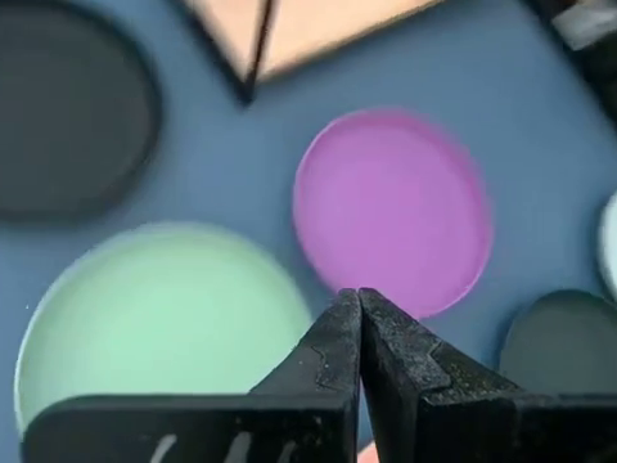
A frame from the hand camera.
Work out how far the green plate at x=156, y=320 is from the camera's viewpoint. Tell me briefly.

Relative to the camera, the green plate at x=156, y=320 sits at a depth of 30.6 cm.

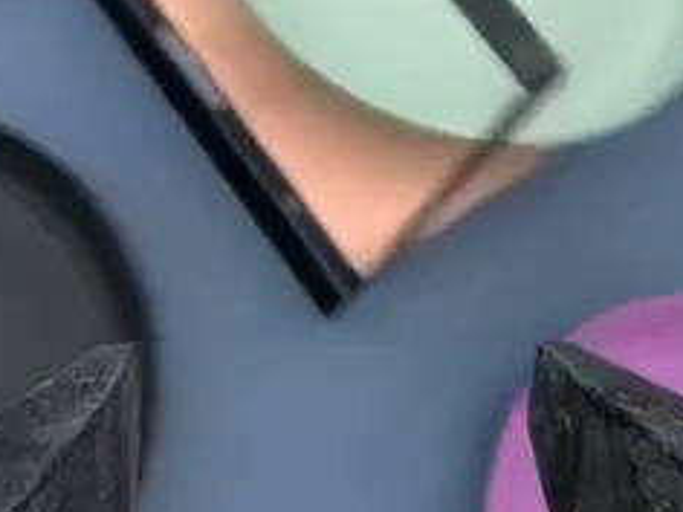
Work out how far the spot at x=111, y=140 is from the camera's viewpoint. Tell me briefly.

Relative to the camera, the spot at x=111, y=140 sits at a depth of 35.0 cm.

